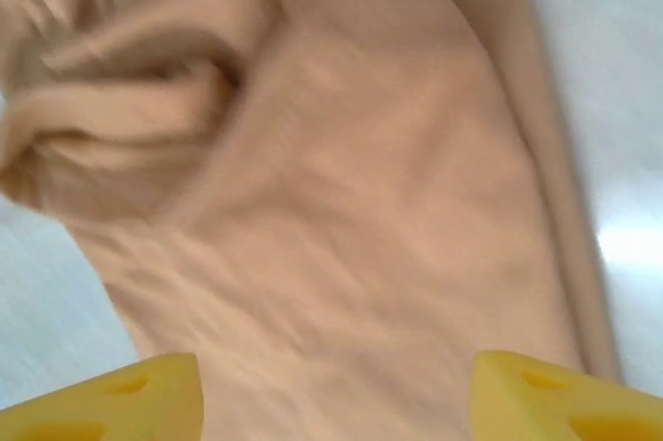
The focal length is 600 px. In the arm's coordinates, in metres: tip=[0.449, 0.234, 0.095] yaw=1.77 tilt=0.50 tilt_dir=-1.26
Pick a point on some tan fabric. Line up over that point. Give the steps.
Tan fabric: at (265, 123)
Spot straight below the gripper: (473, 166)
Offset right in the picture ≈ -0.054 m
Offset up in the picture ≈ 0.006 m
Picture right, in the arm's axes = (cos(yaw), sin(yaw)) = (cos(1.77), sin(1.77)) = (-0.198, 0.980)
Picture up, in the arm's axes = (-sin(yaw), cos(yaw)) = (-0.980, -0.198)
Move = offset right × picture right + offset up × picture up = -0.054 × (-0.198, 0.980) + 0.006 × (-0.980, -0.198) = (0.005, -0.054) m
Target = tip + move = (0.449, 0.234) + (0.005, -0.054) = (0.454, 0.180) m
Length of the move = √(0.005² + (-0.054)²) = 0.054 m
Already lined up (within 0.02 m)? 0.054 ≥ 0.02, so no
